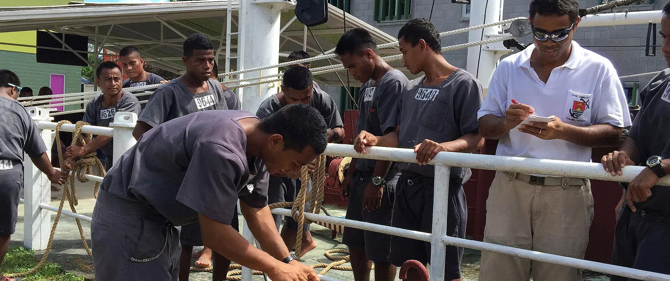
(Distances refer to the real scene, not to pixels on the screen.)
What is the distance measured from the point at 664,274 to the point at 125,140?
309 centimetres

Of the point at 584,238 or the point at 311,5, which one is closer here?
the point at 584,238

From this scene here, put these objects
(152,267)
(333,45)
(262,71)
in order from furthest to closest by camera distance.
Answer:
1. (333,45)
2. (262,71)
3. (152,267)

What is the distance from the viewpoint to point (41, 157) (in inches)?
167

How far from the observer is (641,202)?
7.48 feet

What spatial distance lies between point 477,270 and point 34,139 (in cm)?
350

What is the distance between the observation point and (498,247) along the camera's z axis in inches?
90.5

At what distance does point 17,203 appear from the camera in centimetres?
412

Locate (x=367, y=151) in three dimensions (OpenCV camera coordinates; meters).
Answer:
(0.15, 0.05, 2.73)

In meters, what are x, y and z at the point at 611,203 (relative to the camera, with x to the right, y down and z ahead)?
(2.16, 0.50, 4.57)

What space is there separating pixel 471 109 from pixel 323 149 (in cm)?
118

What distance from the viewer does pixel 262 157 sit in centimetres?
226

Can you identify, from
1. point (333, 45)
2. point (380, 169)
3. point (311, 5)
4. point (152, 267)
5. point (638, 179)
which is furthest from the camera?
point (333, 45)

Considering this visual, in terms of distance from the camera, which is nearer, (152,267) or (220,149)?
(220,149)

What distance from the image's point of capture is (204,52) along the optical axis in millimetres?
4137

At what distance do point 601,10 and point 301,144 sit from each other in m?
2.68

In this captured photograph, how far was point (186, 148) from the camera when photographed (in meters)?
2.24

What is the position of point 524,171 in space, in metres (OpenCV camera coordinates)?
(0.73, 0.12, 2.25)

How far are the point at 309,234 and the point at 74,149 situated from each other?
2.01m

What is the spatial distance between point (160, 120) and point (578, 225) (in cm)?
258

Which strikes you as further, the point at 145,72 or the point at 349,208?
the point at 145,72

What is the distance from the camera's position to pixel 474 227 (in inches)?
216

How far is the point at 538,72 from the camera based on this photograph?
2.70 m
